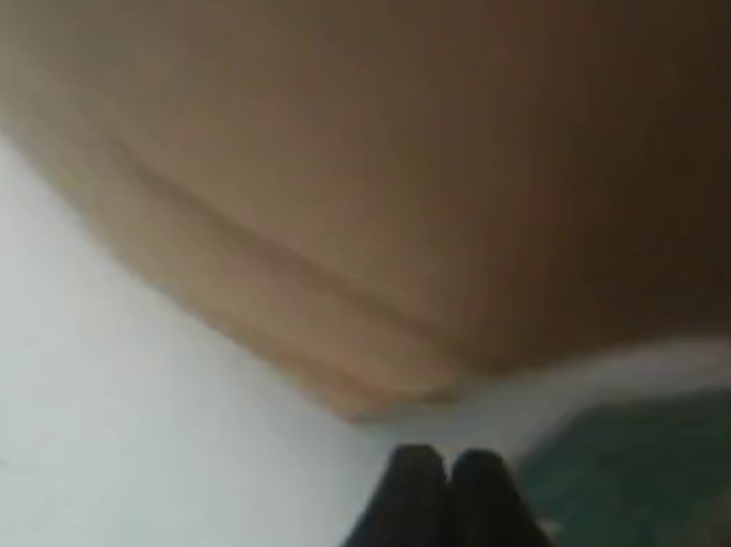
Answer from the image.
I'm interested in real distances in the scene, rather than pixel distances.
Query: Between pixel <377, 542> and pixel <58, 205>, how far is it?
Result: About 17.4 cm
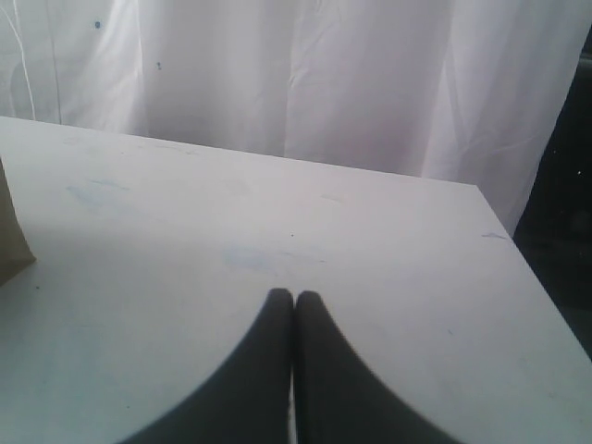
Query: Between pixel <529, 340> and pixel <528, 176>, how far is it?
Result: About 46.6 cm
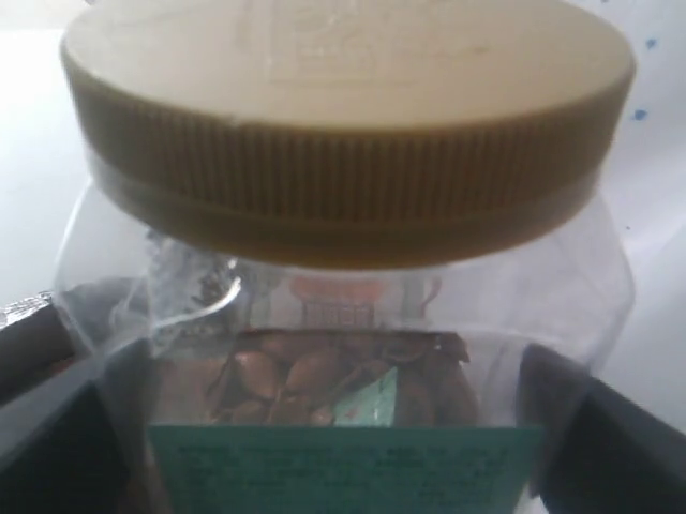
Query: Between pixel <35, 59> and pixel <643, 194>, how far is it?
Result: About 93.0 cm
